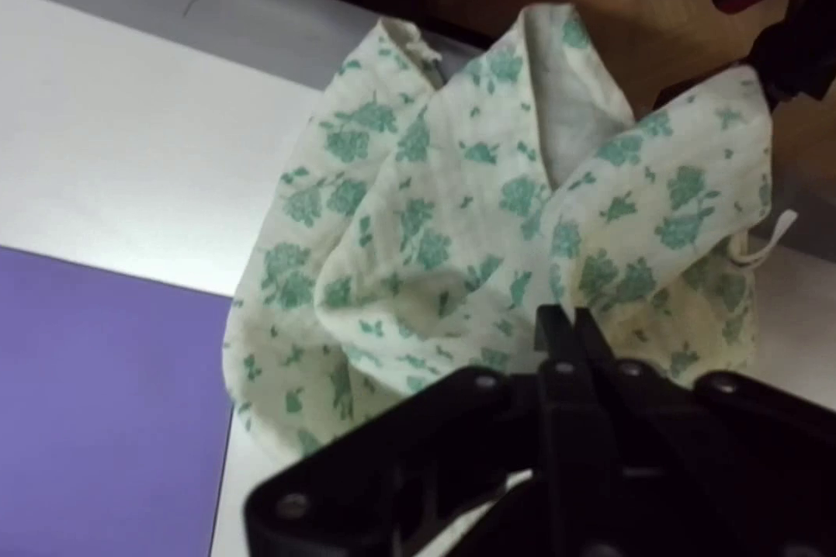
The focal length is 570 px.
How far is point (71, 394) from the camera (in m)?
0.23
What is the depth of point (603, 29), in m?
0.90
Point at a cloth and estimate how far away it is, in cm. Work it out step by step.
Position in the image: (483, 198)
Edges: (251, 257), (768, 155)
Span in pixels = sqrt((768 - 251)**2 + (257 - 155)**2) = 527 px
Actual span ~ 17.6 cm
Depth = focal length * actual span / span in pixels = 570 * 17.6 / 527 = 19.0 cm
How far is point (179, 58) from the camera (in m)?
0.21
